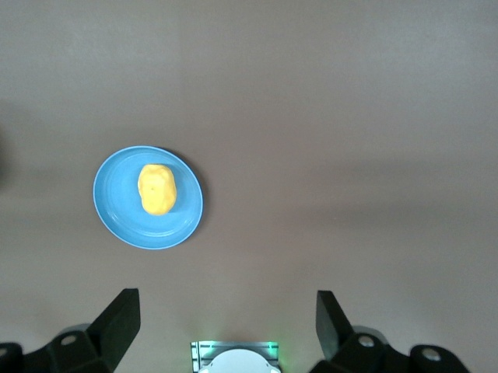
The plate at (x=121, y=213) has a width of 200 mm.
